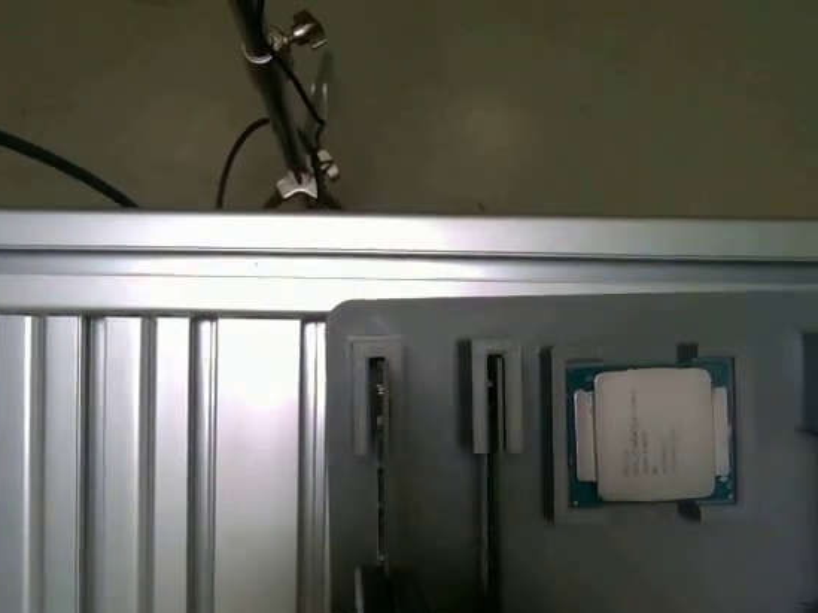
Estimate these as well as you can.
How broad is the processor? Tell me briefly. Somewhere near 2.1 in.
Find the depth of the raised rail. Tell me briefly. 8.3 in or so.
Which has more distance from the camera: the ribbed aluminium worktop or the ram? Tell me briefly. The ribbed aluminium worktop.
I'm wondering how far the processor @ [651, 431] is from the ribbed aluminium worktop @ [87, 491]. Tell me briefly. ~7.6 in
